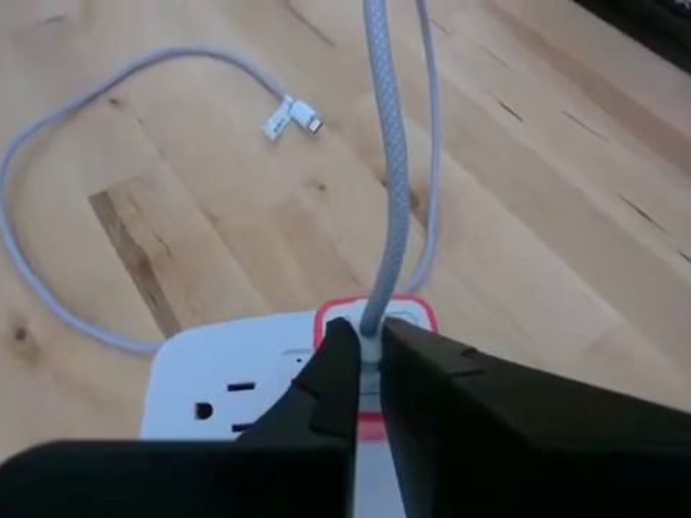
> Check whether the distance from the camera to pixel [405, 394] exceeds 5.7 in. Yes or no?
no
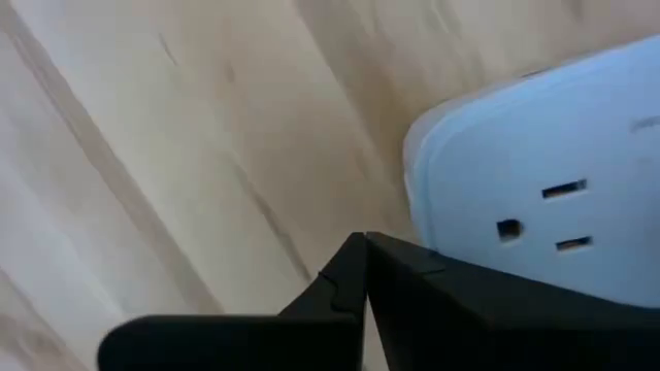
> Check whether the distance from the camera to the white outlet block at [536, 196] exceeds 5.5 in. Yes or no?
no
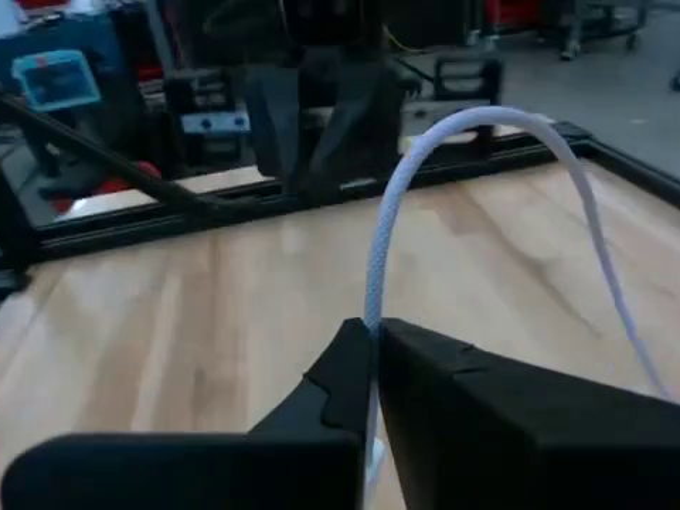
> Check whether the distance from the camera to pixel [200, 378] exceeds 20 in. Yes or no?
no
